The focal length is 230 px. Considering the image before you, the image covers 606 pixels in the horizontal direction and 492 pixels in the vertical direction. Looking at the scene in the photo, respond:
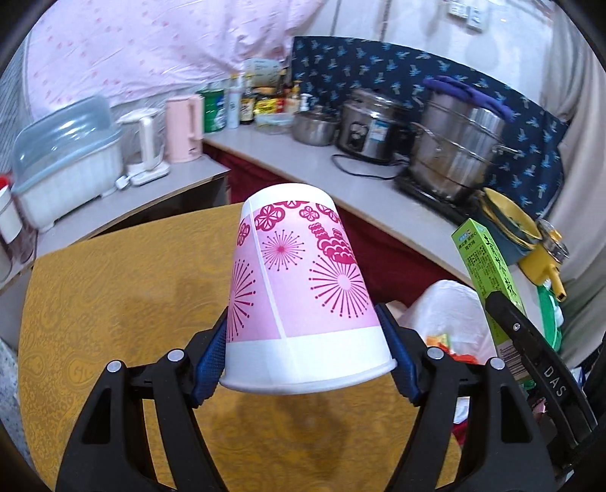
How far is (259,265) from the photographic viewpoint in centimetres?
8.8

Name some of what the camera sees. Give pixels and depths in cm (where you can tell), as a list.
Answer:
- yellow table [114, 303]: 28.5 cm
- pink kettle [186, 128]: 65.8 cm
- steel steamer pot [458, 144]: 48.3 cm
- grey counter [303, 159]: 73.1 cm
- rice cooker [367, 125]: 71.8 cm
- dish box [64, 159]

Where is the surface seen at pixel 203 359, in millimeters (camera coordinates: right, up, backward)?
(-36, -41, -71)

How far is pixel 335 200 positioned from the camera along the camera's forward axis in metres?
0.58

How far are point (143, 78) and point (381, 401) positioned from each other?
1112 mm

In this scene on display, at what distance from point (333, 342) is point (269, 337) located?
2.1 cm

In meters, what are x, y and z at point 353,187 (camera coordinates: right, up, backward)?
(0.138, 0.164, -0.631)

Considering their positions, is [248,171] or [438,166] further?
[248,171]

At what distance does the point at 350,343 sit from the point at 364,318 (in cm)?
1.4

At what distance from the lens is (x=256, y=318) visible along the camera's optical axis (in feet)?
0.26

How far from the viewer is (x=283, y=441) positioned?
0.674 feet

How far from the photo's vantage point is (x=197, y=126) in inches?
25.89

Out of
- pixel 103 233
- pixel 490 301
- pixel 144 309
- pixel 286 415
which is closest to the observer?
pixel 490 301

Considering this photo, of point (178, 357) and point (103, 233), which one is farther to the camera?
point (103, 233)

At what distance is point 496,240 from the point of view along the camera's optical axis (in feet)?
1.53

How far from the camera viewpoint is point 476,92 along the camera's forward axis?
358 mm

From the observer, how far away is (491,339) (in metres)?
0.36

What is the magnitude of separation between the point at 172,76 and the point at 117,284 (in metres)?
0.82
